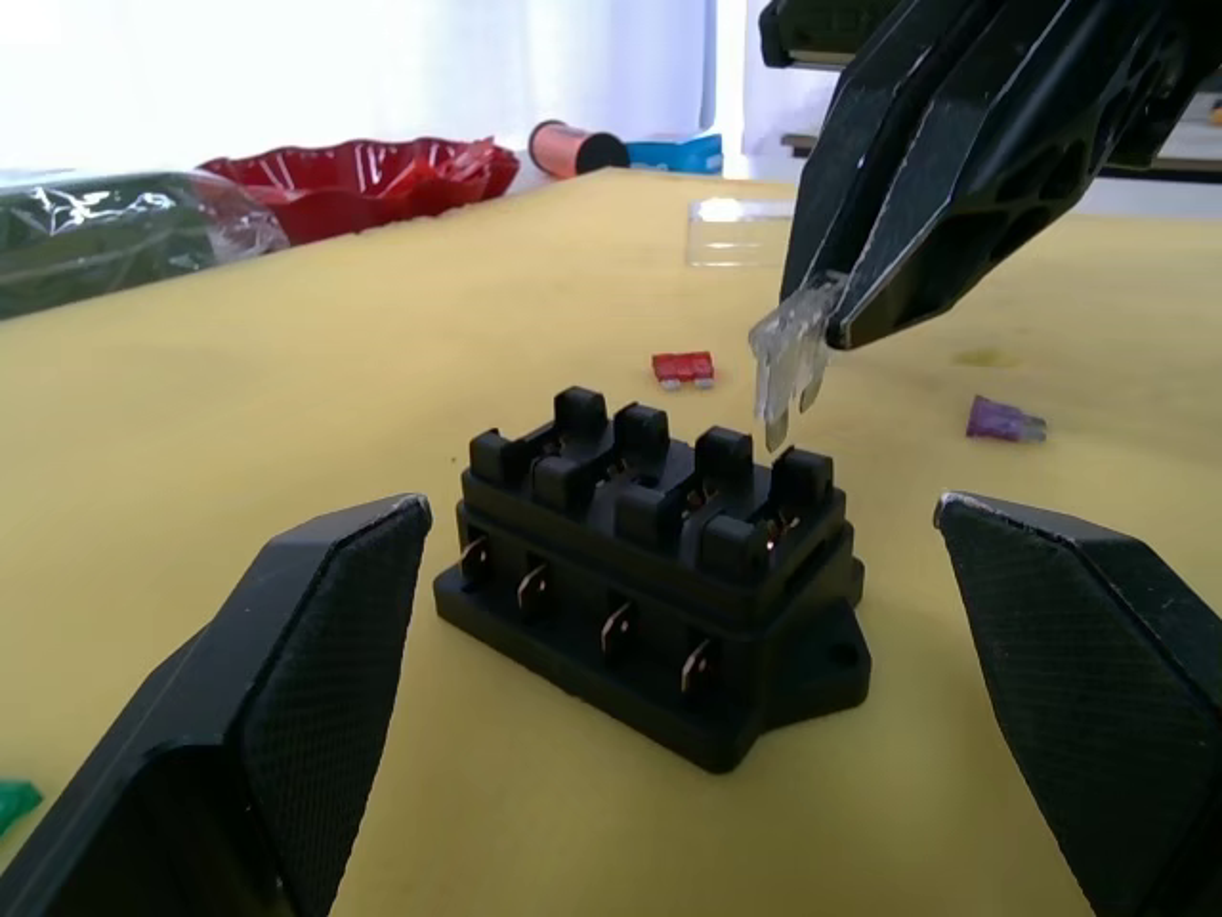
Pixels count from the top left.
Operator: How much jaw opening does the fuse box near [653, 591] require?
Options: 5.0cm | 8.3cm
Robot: 5.0cm
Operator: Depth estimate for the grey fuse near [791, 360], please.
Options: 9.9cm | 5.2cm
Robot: 9.9cm
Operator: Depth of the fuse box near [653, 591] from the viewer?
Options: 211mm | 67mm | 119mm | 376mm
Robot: 119mm
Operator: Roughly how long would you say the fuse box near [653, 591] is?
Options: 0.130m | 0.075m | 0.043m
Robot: 0.075m
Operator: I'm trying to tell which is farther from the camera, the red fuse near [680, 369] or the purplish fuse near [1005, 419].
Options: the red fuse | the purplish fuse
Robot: the red fuse
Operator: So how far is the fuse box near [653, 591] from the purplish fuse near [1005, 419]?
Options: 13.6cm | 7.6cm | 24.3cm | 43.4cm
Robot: 13.6cm
